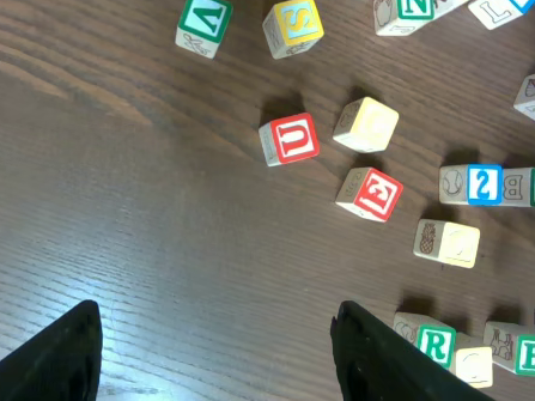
Q1. If the robot turns its camera a little to the right, does the yellow-faced cube @ (x=364, y=129) move toward the middle of the view?
A1. yes

Q2. Which side should I shove the yellow-faced cube @ (x=364, y=129) from, right or left, so it slides out of the frame across the more distant side edge?
A2. right

Q3. If a banner gradually covered the image from the top down, which of the pale block @ (x=447, y=241) or the yellow-faced cube @ (x=364, y=129) would be hidden first?
A3. the yellow-faced cube

